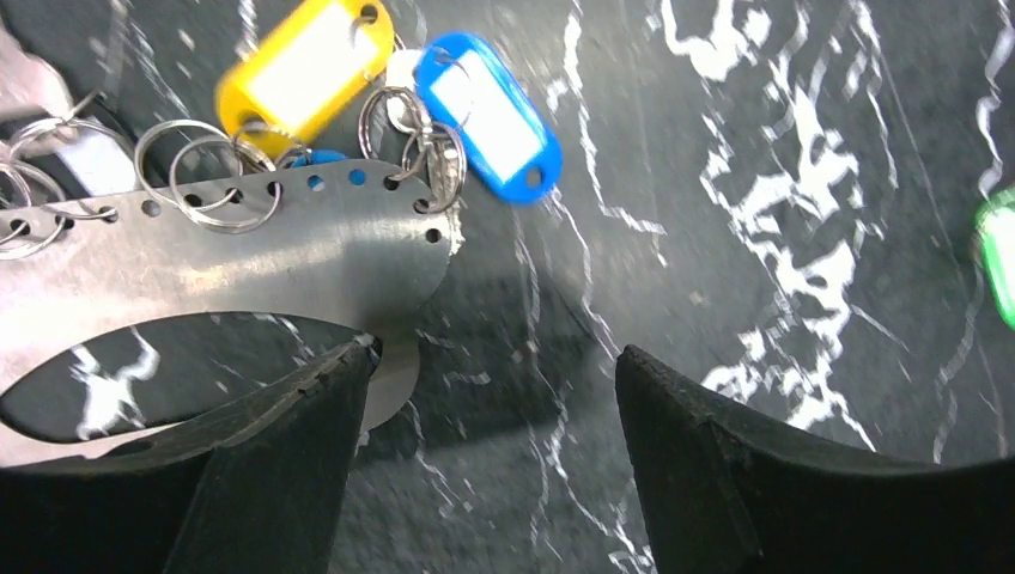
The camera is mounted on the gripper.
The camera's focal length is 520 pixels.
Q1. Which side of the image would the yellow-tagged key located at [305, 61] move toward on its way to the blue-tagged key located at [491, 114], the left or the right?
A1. right

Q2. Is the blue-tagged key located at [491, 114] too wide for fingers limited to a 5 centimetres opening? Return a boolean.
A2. false

